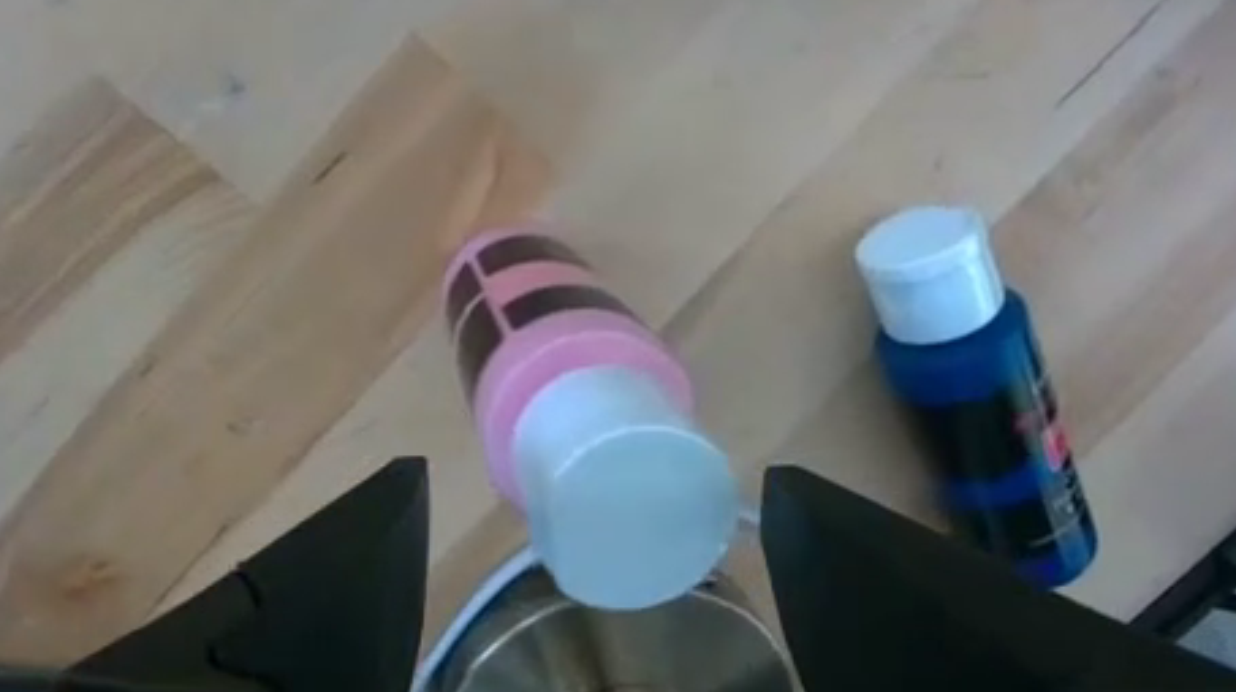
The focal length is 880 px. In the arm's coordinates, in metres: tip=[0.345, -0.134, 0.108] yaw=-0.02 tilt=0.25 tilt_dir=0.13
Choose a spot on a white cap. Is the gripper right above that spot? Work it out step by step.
White cap: at (626, 500)
Spot straight below the gripper: (600, 498)
Gap right in the image ≈ 0.003 m
Gap up in the image ≈ 0.000 m
Image right, in the arm's axes = (cos(yaw), sin(yaw)) = (cos(-0.02), sin(-0.02)) = (1.000, -0.020)
Image up, in the arm's axes = (-sin(yaw), cos(yaw)) = (0.020, 1.000)
Move = gap right × image right + gap up × image up = 0.003 × (1.000, -0.020) + 0.000 × (0.020, 1.000) = (0.003, 0.000) m
Target = tip + move = (0.345, -0.134) + (0.003, 0.000) = (0.348, -0.134) m
Distance to move = √(0.003² + 0.000²) = 0.003 m
Lined up (within 0.02 m)? 0.003 < 0.02, so yes
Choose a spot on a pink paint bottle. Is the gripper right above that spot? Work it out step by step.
Pink paint bottle: at (566, 378)
Spot straight below the gripper: (600, 498)
Gap right in the image ≈ 0.001 m
Gap up in the image ≈ 0.010 m
Image right, in the arm's axes = (cos(yaw), sin(yaw)) = (cos(-0.02), sin(-0.02)) = (1.000, -0.020)
Image up, in the arm's axes = (-sin(yaw), cos(yaw)) = (0.020, 1.000)
Move = gap right × image right + gap up × image up = 0.001 × (1.000, -0.020) + 0.010 × (0.020, 1.000) = (0.001, 0.010) m
Target = tip + move = (0.345, -0.134) + (0.001, 0.010) = (0.346, -0.124) m
Distance to move = √(0.001² + 0.010²) = 0.010 m
Lined up (within 0.02 m)? 0.010 < 0.02, so yes
